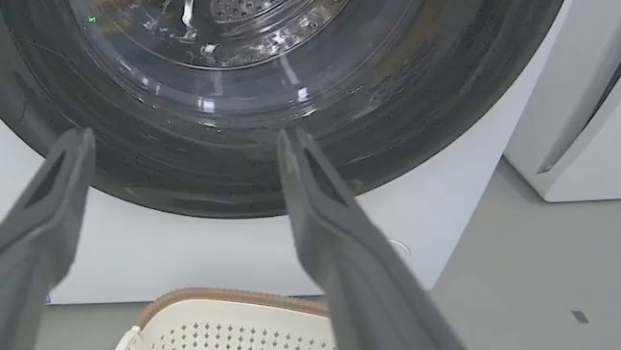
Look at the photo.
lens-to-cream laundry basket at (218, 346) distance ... 56.0 cm
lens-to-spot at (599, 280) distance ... 85.1 cm
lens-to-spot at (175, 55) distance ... 43.5 cm
